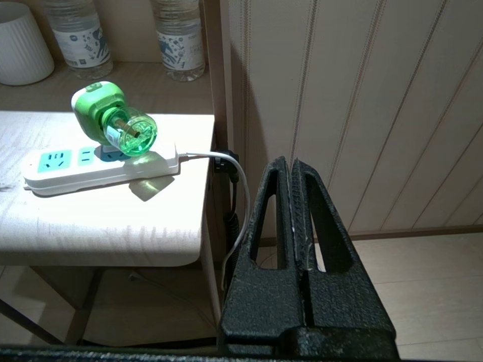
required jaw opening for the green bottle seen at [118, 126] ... 5.1 cm
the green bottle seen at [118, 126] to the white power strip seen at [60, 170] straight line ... 9.8 cm
